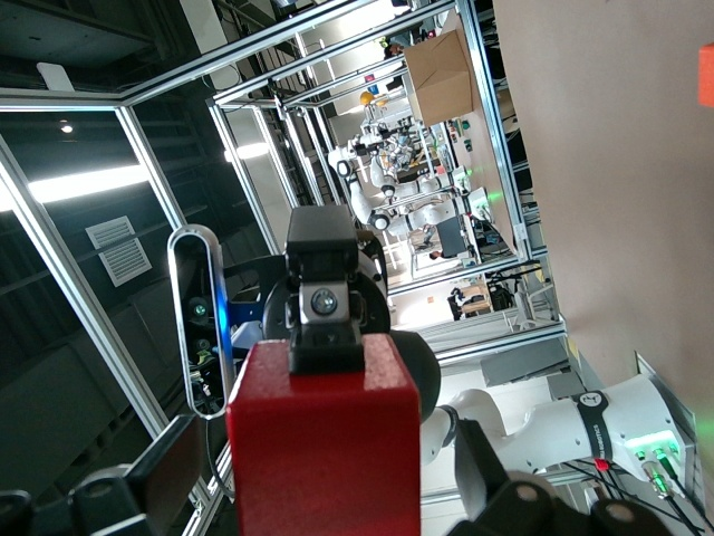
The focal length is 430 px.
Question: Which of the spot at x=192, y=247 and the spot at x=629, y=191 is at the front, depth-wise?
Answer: The spot at x=192, y=247

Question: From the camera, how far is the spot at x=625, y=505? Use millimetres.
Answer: 96 mm

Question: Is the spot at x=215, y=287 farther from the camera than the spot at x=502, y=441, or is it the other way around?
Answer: The spot at x=502, y=441

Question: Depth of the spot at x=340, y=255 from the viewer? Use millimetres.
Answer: 144 mm

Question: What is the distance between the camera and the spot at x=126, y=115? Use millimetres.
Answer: 1408 mm

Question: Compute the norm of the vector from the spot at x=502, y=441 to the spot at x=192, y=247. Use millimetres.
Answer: 757 mm

